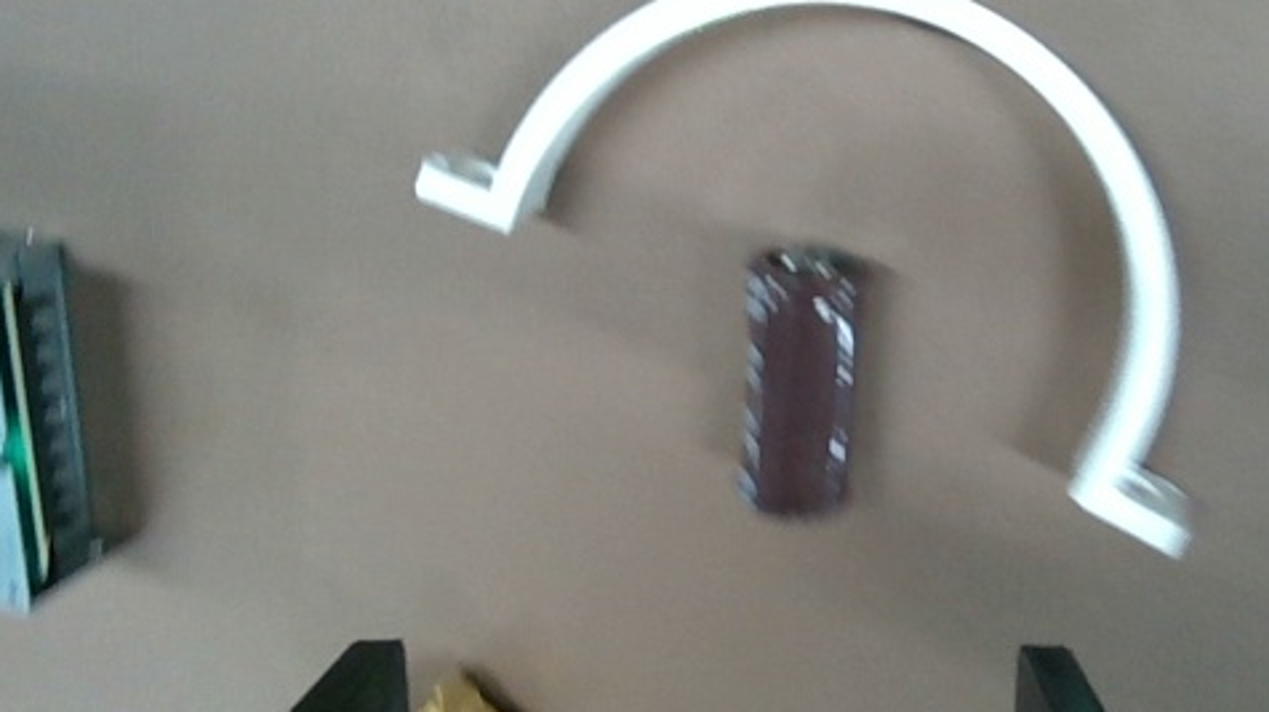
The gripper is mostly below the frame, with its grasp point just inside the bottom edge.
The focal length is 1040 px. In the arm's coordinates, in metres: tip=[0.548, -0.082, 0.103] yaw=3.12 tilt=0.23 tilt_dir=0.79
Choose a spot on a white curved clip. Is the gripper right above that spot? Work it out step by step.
White curved clip: pixel (1003, 46)
Spot straight below the gripper: (791, 476)
Gap right in the picture ≈ 0.047 m
Gap up in the picture ≈ 0.099 m
Picture right, in the arm's axes = (cos(yaw), sin(yaw)) = (cos(3.12), sin(3.12)) = (-1.000, 0.022)
Picture up, in the arm's axes = (-sin(yaw), cos(yaw)) = (-0.022, -1.000)
Move = gap right × picture right + gap up × picture up = 0.047 × (-1.000, 0.022) + 0.099 × (-0.022, -1.000) = (-0.049, -0.098) m
Goal = tip + move = (0.548, -0.082) + (-0.049, -0.098) = (0.499, -0.180) m
Distance to move = √((-0.049)² + (-0.098)²) = 0.110 m
Lined up (within 0.02 m)? 0.110 ≥ 0.02, so no
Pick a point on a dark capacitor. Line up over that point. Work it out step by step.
Dark capacitor: pixel (795, 382)
Spot straight below the gripper: (791, 476)
Gap right in the picture ≈ 0.001 m
Gap up in the picture ≈ 0.024 m
Picture right, in the arm's axes = (cos(yaw), sin(yaw)) = (cos(3.12), sin(3.12)) = (-1.000, 0.022)
Picture up, in the arm's axes = (-sin(yaw), cos(yaw)) = (-0.022, -1.000)
Move = gap right × picture right + gap up × picture up = 0.001 × (-1.000, 0.022) + 0.024 × (-0.022, -1.000) = (-0.002, -0.024) m
Goal = tip + move = (0.548, -0.082) + (-0.002, -0.024) = (0.546, -0.106) m
Distance to move = √((-0.002)² + (-0.024)²) = 0.024 m
Already lined up (within 0.02 m)? 0.024 ≥ 0.02, so no
